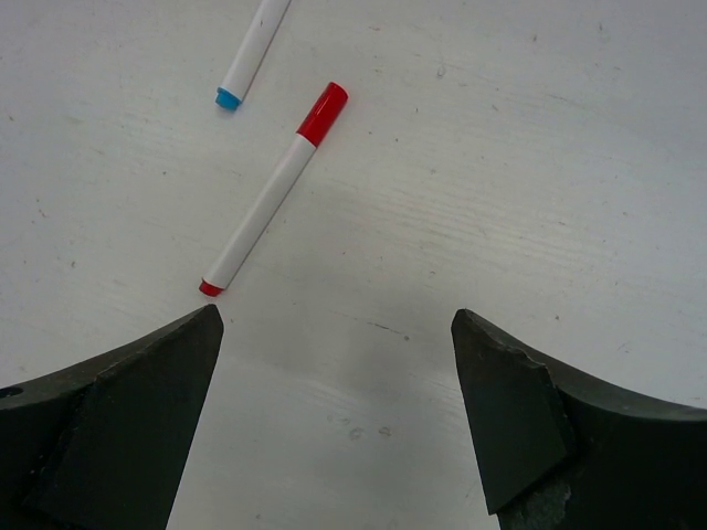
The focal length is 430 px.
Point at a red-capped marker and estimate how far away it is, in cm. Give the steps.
Position in the image: (329, 104)
Edge pixels: (207, 295), (341, 86)
Size in pixels = sqrt((341 - 207)**2 + (295 - 86)**2) = 248 px
Real size ~ 12.4 cm
Depth = focal length * real size / size in pixels = 430 * 12.4 / 248 = 21.5 cm
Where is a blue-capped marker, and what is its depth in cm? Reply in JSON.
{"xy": [234, 87], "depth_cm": 21.6}
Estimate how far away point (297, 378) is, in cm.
22.1
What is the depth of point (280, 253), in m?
0.222
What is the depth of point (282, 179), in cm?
21.8
